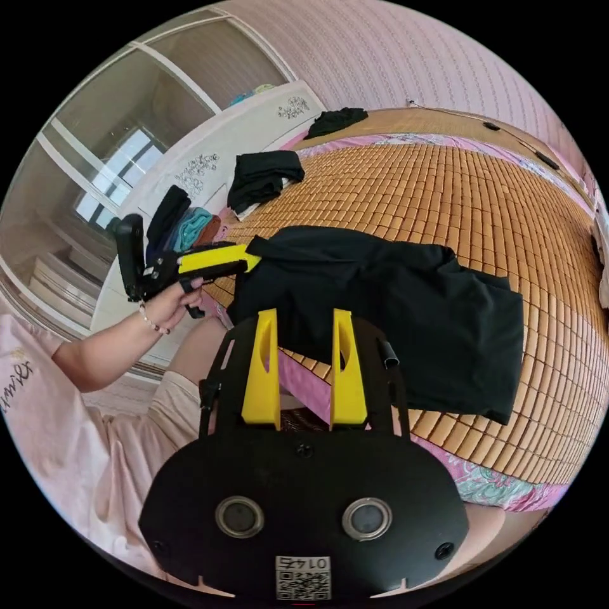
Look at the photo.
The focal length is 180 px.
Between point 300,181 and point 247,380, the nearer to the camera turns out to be point 247,380.
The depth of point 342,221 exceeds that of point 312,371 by 9.7cm.
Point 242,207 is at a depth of 54.8cm.
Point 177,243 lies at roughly 50.2cm from the camera.
